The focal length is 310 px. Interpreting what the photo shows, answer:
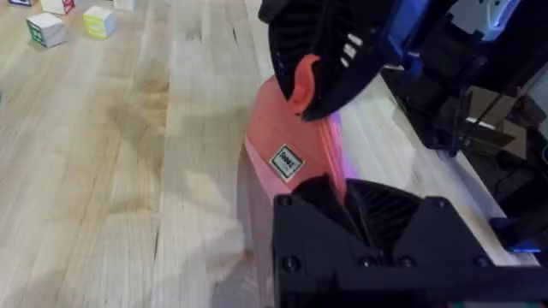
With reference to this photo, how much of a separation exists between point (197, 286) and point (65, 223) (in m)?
0.130

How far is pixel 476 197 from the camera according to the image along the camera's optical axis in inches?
16.77

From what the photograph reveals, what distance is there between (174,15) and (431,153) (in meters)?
0.468

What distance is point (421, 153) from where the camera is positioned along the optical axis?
1.490ft

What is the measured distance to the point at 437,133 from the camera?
48.3 cm

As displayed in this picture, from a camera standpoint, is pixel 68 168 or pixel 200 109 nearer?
pixel 68 168

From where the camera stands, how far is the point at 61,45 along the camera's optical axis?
1.364 feet

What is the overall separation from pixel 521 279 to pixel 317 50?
13.3cm

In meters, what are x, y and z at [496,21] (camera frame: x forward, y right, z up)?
(0.354, 0.255, 0.154)

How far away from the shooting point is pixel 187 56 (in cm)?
46.6

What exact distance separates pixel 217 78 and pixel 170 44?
98 mm

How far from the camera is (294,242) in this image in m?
0.128

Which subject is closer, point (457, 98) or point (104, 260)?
point (104, 260)

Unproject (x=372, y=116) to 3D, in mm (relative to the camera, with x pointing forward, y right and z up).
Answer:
(483, 157, 63)

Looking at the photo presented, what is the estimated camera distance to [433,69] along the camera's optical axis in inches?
17.78

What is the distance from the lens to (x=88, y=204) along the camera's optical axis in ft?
0.958

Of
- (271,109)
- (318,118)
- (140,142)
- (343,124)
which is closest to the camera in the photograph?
(318,118)

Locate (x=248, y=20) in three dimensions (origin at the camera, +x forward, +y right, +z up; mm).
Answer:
(575, -42, 251)

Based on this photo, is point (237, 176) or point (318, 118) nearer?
point (318, 118)

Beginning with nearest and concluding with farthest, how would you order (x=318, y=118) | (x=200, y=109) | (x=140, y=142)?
(x=318, y=118)
(x=140, y=142)
(x=200, y=109)

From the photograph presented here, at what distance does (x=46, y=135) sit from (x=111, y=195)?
0.103 meters

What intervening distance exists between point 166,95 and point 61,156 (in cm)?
14.1

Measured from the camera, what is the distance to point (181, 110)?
1.292ft
